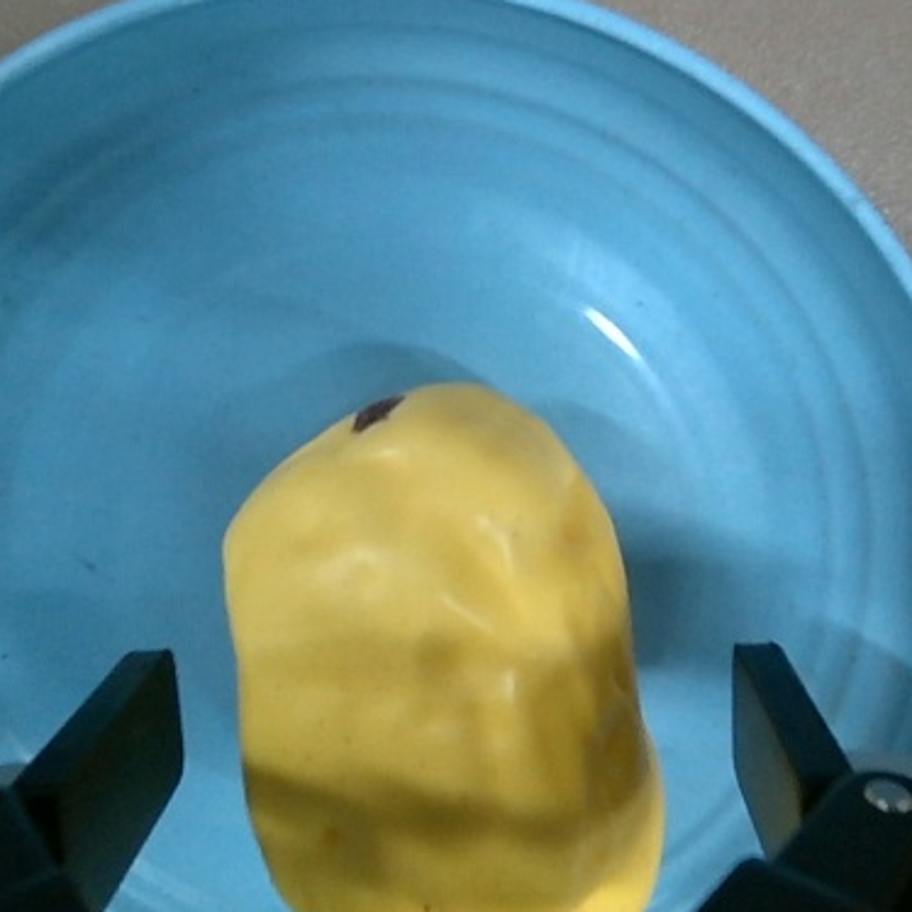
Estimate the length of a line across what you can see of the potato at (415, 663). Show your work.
Physical size: about 5.3 cm
Edge pixels: (238, 681), (631, 643)
Apparent size = sqrt((631 - 238)^2 + (681 - 643)^2) = 395 px
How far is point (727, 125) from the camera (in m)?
0.137
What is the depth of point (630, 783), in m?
0.127
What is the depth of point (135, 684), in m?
0.139
